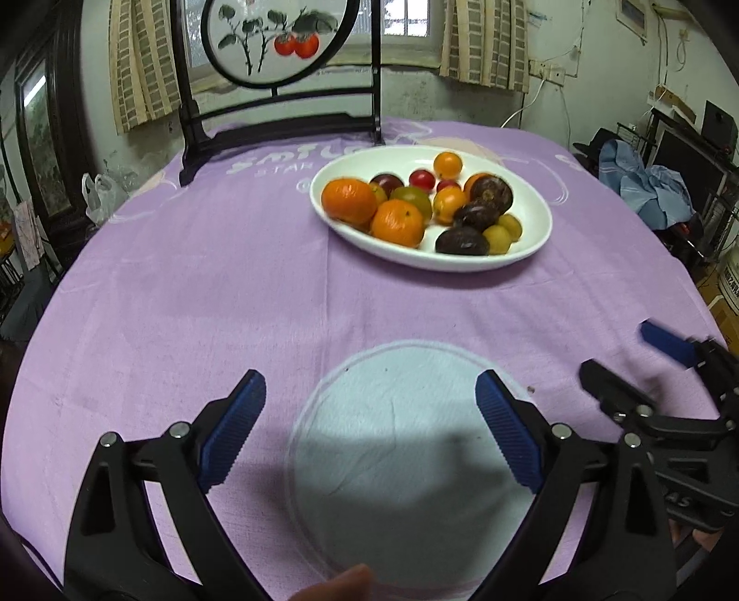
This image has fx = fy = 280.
line length the pale circle located at column 396, row 438 to the white oval plate located at column 530, row 244 - 8 in.
front-most of the small orange tomato located at column 448, row 164, the white oval plate located at column 530, row 244 - The white oval plate.
lens-to-pale circle located at column 396, row 438 distance - 6 in.
point column 343, row 205 depth value - 8 in.
farther from viewpoint point column 358, row 525 vs point column 424, row 303 - Point column 424, row 303.
